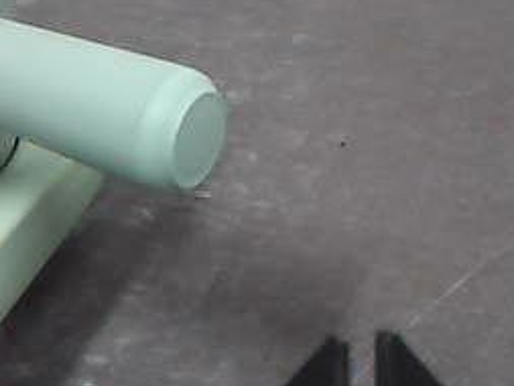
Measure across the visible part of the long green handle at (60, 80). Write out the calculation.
True size ~ 2.9 cm
Edge pixels: (42, 144), (73, 36)
Apparent size = sqrt((73 - 42)**2 + (144 - 36)**2) = 112 px
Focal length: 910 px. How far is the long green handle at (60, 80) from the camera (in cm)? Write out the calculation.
Depth = focal length * true size / apparent size = 910 * 2.9 / 112 = 23.6 cm
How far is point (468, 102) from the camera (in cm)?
50.3
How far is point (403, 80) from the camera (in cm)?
52.1
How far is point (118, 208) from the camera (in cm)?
38.3
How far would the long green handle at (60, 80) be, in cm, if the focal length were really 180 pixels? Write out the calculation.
Depth = focal length * true size / apparent size = 180 * 2.9 / 112 = 4.7 cm
